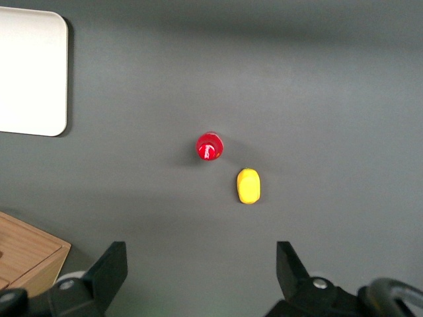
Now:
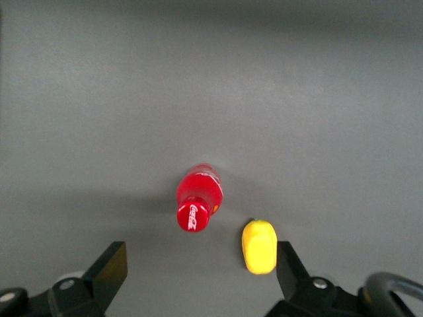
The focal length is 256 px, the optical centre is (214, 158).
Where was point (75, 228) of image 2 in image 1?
[125, 176]
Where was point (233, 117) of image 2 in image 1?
[231, 99]
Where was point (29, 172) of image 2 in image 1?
[94, 139]
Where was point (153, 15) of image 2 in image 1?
[175, 30]
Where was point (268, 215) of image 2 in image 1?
[255, 166]
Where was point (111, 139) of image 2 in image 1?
[148, 116]
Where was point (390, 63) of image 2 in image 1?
[338, 62]
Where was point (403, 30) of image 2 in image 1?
[347, 39]
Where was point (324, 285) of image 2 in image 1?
on the gripper
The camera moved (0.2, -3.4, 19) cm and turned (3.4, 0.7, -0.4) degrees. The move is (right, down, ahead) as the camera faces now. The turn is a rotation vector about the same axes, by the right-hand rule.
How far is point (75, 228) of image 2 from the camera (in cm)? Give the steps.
In image 1: (125, 176)
Lens distortion: small
Corrected for the turn = (125, 176) rotated by (-3.4, -0.7, 0.4) degrees = (121, 191)
Parallax in x = 121 − 75 = 46 px
Pixels from centre = 121 − 214 = -93 px
Depth = (focal length × move right − pixels from centre × move ahead) ÷ parallax = (256 × 0.2 − (-93) × 19) ÷ 46 = (51.2 − (-1767)) ÷ 46 = 1818.2 ÷ 46 = 39.5 cm
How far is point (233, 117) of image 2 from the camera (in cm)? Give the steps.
In image 1: (231, 99)
Lens distortion: small
Corrected for the turn = (231, 99) rotated by (-3.4, -0.7, 0.4) degrees = (228, 115)
Parallax in x = 228 − 233 = -5 px, too small to triangulate
Depth by eye ≈ 38.2 cm
